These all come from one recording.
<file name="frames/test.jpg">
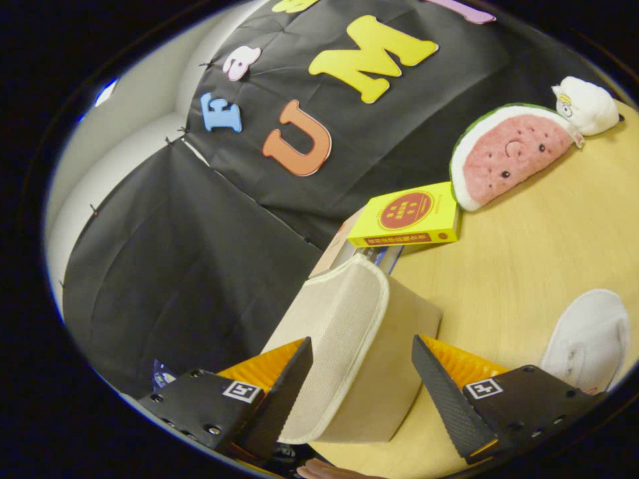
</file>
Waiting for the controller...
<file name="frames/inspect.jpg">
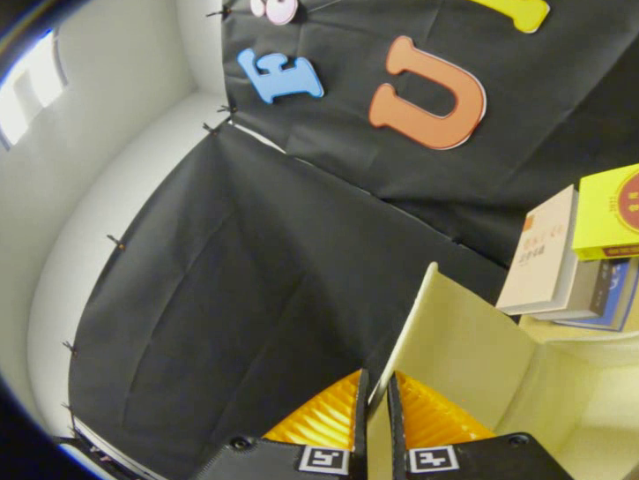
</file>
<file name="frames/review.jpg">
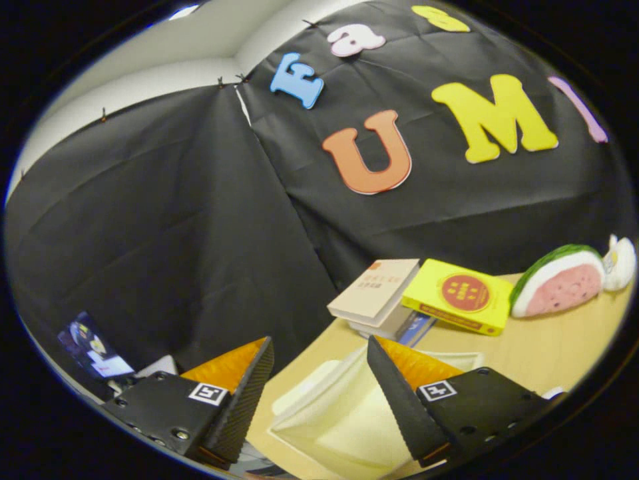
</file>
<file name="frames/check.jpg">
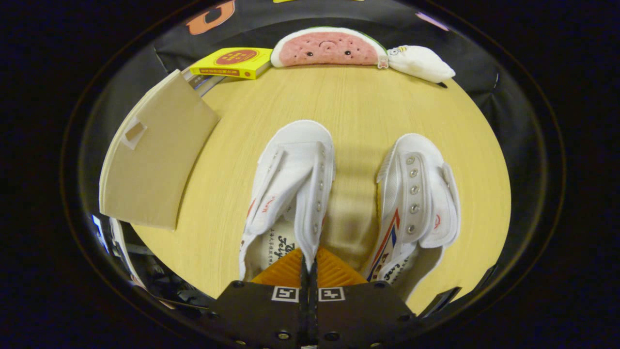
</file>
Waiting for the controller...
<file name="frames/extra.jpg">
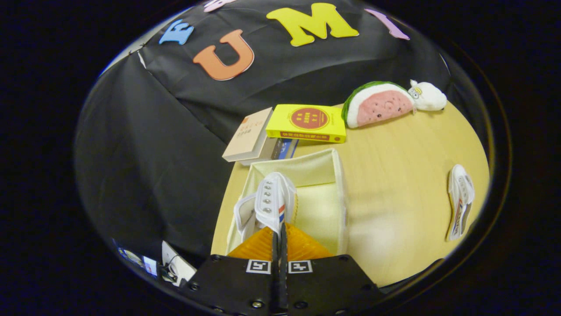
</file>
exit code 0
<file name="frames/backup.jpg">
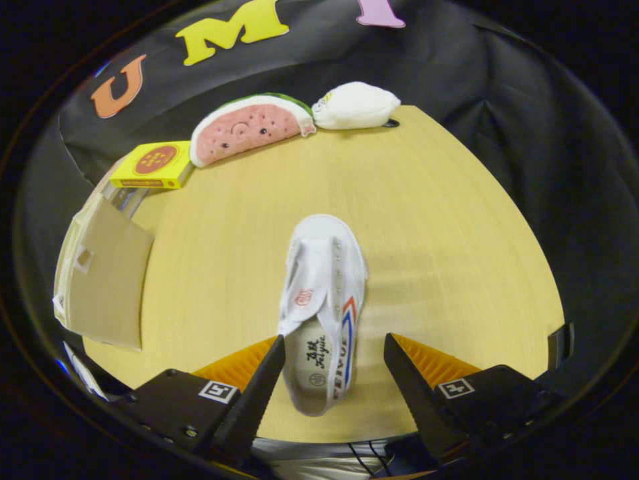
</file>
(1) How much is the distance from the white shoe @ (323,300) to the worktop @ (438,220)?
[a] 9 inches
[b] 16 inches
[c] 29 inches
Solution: [a] 9 inches
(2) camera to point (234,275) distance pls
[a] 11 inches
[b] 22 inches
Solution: [a] 11 inches
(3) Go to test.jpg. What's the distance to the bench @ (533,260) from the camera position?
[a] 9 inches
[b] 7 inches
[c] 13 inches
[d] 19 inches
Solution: [b] 7 inches
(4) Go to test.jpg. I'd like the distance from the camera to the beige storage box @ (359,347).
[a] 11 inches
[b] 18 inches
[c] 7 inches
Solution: [c] 7 inches
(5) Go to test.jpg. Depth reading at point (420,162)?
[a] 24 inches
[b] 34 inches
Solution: [a] 24 inches
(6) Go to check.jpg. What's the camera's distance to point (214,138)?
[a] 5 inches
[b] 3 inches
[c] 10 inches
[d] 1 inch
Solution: [c] 10 inches
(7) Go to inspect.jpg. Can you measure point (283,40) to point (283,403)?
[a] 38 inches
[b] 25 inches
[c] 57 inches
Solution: [c] 57 inches
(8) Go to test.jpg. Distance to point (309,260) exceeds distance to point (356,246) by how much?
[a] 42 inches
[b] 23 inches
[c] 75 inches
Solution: [b] 23 inches
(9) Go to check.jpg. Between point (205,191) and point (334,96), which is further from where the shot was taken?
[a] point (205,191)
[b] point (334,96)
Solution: [b] point (334,96)
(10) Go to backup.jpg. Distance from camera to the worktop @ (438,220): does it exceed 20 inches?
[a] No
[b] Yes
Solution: [a] No
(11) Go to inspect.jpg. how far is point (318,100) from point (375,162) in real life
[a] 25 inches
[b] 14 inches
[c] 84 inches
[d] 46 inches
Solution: [b] 14 inches
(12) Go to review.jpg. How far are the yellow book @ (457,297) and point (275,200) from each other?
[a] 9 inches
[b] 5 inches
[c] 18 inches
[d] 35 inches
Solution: [d] 35 inches
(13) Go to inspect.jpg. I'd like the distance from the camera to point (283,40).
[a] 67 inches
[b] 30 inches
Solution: [b] 30 inches
